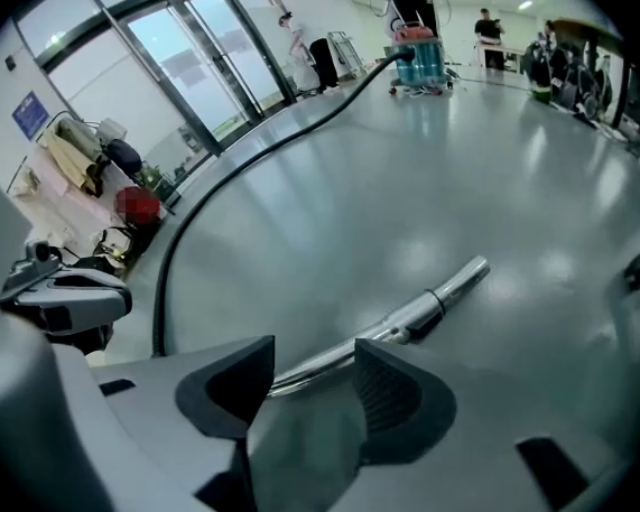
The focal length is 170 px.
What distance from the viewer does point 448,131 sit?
440mm

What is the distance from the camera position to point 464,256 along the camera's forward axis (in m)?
0.237

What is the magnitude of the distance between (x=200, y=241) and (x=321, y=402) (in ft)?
2.374

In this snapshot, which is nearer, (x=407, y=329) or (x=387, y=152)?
(x=407, y=329)

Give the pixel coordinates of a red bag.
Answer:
(137, 204)

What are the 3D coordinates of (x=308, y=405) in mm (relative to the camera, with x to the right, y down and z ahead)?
(-14, 220, 201)

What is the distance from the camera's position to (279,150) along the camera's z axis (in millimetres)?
869

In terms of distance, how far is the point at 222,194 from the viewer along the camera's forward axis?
2.770 feet

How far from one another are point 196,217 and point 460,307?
1.146 m

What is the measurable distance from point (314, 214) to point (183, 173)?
2331 mm

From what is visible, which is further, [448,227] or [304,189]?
[304,189]

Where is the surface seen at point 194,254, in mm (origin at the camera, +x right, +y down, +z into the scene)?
(-502, -6, 581)

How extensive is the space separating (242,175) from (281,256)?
2.570 feet

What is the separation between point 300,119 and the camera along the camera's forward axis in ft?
4.071

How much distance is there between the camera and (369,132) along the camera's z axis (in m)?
0.606

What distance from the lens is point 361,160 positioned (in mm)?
497

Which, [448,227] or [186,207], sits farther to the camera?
[186,207]

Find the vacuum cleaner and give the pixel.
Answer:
[419,46]

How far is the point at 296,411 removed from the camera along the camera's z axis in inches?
7.87
